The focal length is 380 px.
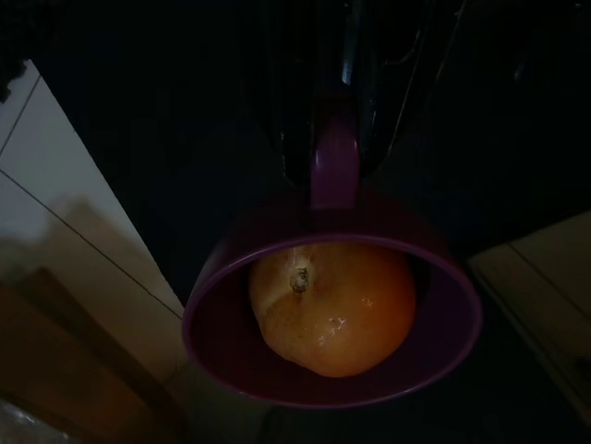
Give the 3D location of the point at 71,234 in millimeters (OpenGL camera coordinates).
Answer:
(-444, -33, -746)

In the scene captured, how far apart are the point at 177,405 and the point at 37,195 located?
21.19 inches

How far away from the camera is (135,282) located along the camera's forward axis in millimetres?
770

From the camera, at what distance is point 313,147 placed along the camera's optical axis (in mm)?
77

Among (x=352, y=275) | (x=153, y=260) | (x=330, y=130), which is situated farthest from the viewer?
(x=153, y=260)

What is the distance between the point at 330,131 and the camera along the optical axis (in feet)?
0.252

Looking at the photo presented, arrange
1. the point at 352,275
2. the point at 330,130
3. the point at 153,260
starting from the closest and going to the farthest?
the point at 330,130 < the point at 352,275 < the point at 153,260

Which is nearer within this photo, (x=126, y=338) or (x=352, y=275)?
(x=352, y=275)

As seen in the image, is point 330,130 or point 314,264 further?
point 314,264

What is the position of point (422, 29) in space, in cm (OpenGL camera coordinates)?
(2.0, 3.0, -6.0)

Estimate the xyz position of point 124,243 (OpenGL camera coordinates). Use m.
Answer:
(-0.341, -0.052, -0.749)

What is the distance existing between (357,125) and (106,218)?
2.530ft

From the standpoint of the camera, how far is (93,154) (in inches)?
26.64

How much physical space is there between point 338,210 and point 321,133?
0.019 m

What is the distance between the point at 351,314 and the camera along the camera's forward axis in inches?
4.60

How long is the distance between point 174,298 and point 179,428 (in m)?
0.312

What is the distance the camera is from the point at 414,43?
0.201 ft

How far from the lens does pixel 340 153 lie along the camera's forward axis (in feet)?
0.254

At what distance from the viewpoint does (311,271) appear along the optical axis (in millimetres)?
127

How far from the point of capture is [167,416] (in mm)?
844

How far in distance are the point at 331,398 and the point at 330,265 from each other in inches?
2.15

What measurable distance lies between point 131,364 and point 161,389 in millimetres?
92

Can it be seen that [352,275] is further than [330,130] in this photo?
Yes
